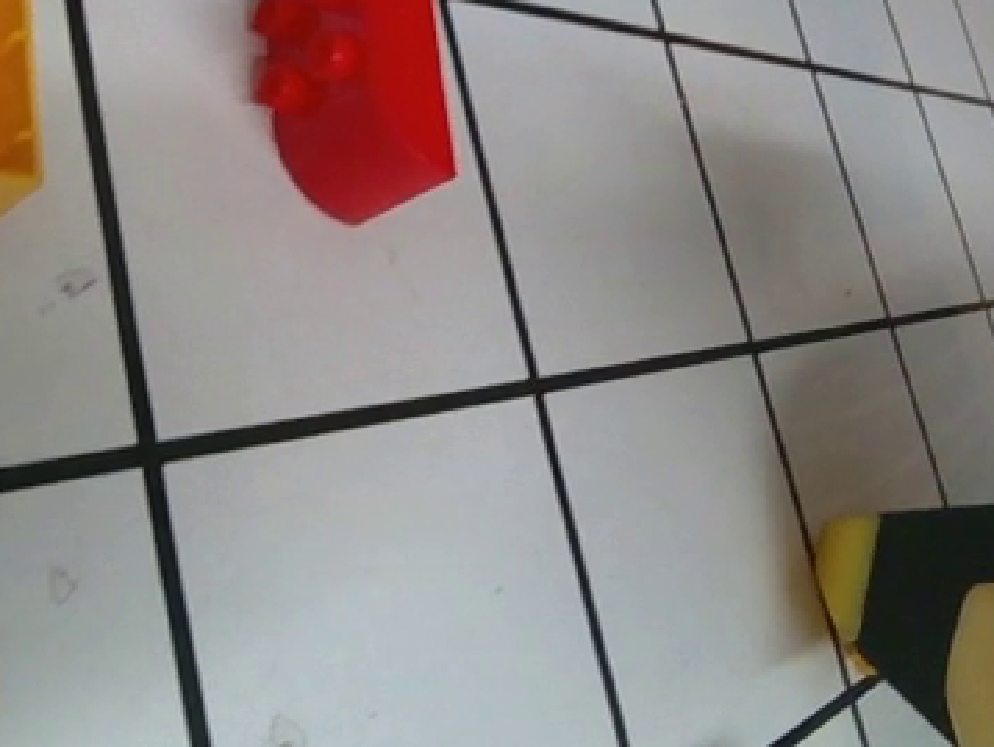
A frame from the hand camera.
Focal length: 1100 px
Input: In the direction the gripper is pointing, how far off is the tile near (398, 673)?
Output: 7.7 centimetres
Input: Relative to the hand, does the tile near (398, 673) fall on the left or right?
Output: Left
Input: Teleop question: on the wrist feed, do I drive up or down to aim at the tile near (398, 673)?
Output: Down
